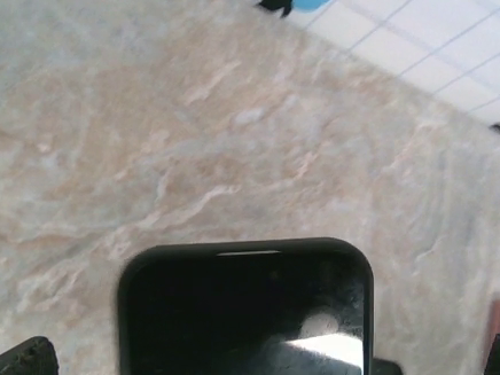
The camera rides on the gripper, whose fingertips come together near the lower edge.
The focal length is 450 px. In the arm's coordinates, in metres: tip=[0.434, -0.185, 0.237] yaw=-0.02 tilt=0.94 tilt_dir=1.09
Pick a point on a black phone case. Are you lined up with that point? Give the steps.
Black phone case: at (122, 307)
Going straight down, the gripper lands at: (204, 360)
Error right in the picture ≈ -0.023 m
Error up in the picture ≈ 0.014 m
Picture right, in the arm's axes = (cos(yaw), sin(yaw)) = (cos(-0.02), sin(-0.02)) = (1.000, -0.020)
Picture up, in the arm's axes = (-sin(yaw), cos(yaw)) = (0.020, 1.000)
Move = error right · picture right + error up · picture up = -0.023 · (1.000, -0.020) + 0.014 · (0.020, 1.000) = (-0.023, 0.014) m
Goal = tip + move = (0.434, -0.185) + (-0.023, 0.014) = (0.411, -0.171) m
Distance to move = √((-0.023)² + 0.014²) = 0.027 m
Lined up (within 0.02 m)? 0.027 ≥ 0.02, so no
